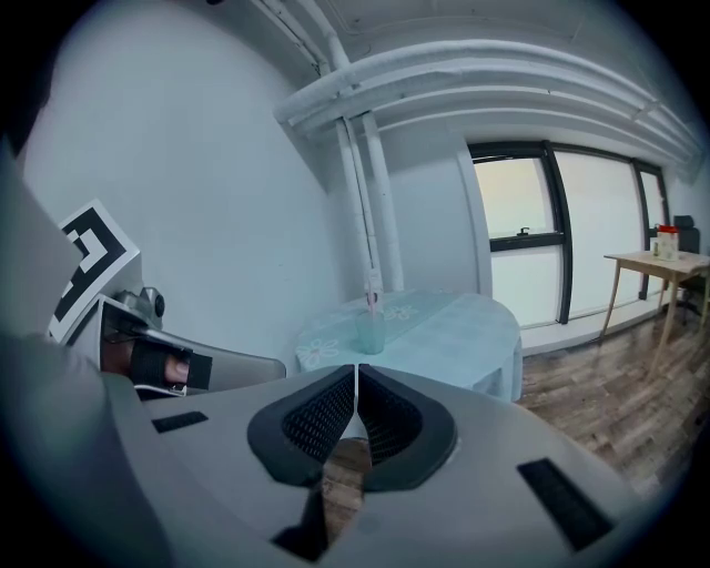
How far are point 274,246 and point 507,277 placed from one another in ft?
5.753

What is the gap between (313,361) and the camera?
42.4 centimetres

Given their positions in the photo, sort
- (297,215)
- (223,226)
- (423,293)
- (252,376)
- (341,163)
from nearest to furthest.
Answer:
(252,376)
(223,226)
(423,293)
(297,215)
(341,163)

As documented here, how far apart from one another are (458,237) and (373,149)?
2.654ft

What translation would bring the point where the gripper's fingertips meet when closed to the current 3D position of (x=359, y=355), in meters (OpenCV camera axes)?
(0.016, 0.138, 0.315)

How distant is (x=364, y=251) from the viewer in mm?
1054

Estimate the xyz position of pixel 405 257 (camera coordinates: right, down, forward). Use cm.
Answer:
(35.0, -18.0, 117.1)

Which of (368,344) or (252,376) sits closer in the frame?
(252,376)

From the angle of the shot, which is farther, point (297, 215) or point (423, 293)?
point (297, 215)

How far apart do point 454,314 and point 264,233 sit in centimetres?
88.4

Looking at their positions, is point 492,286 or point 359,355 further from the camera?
point 492,286

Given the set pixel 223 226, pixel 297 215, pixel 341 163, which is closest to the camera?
pixel 223 226

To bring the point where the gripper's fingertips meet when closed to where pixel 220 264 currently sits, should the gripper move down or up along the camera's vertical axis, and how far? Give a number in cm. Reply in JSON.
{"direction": "up", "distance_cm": 12.4}

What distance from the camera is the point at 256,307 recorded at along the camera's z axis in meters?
0.670

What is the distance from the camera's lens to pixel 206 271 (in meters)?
0.490

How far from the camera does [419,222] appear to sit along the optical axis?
3.570 ft

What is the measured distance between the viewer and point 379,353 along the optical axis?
0.414 meters

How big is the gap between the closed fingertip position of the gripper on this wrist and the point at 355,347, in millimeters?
381

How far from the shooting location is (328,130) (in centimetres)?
103.2

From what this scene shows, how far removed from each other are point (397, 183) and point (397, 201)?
132 mm

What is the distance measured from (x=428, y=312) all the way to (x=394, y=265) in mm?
455

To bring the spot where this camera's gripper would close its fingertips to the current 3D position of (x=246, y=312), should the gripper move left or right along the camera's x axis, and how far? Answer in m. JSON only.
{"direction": "left", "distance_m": 0.451}

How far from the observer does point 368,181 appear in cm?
104.2

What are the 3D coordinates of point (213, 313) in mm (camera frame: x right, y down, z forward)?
(-522, 111, 500)

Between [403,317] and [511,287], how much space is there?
1302mm

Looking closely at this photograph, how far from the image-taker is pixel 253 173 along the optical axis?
666 mm

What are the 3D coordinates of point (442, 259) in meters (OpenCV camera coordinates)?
(0.594, -0.167, 1.089)
